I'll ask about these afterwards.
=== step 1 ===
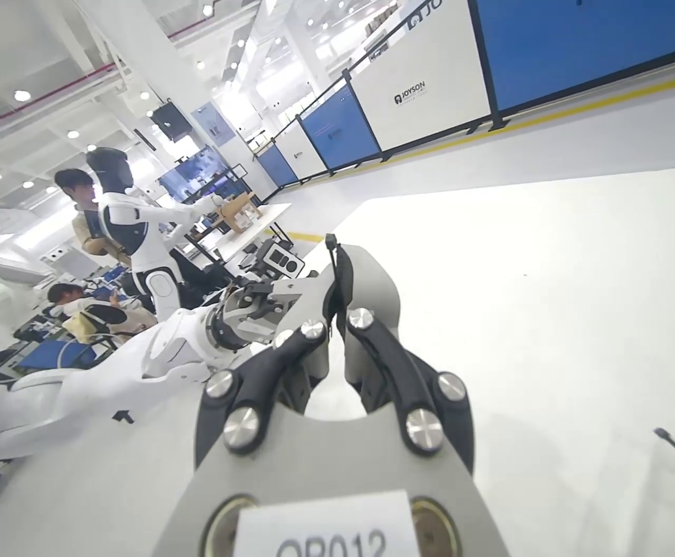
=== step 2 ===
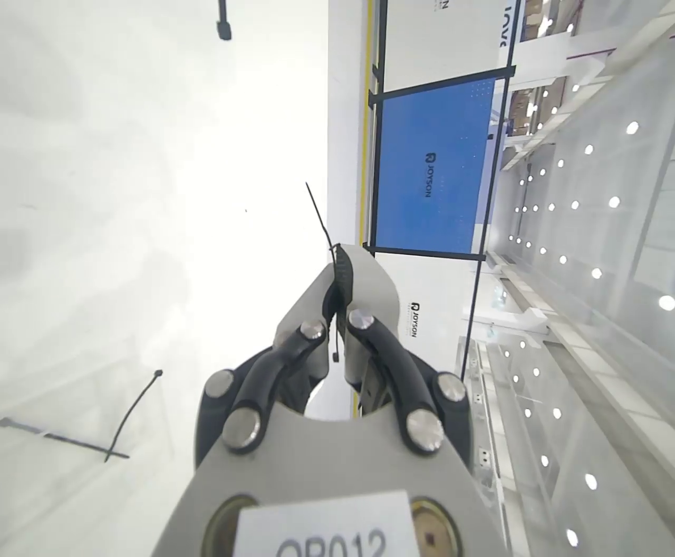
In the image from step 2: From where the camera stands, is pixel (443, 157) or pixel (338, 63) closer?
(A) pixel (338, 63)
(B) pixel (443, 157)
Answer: (A)
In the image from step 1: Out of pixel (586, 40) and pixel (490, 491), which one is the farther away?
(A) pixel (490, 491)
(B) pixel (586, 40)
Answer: (B)
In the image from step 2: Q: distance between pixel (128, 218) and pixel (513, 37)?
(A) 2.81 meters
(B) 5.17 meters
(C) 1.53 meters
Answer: (A)
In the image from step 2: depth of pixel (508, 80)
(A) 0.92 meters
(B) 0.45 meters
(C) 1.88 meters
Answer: (C)
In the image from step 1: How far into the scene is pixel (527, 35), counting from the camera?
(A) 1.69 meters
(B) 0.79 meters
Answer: (A)
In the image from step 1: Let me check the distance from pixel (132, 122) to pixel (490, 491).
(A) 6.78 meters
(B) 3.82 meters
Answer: (A)
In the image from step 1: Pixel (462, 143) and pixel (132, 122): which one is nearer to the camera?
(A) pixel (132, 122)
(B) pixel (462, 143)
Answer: (B)
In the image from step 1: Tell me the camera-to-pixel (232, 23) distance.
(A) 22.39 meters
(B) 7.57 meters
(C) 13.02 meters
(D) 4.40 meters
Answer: (D)
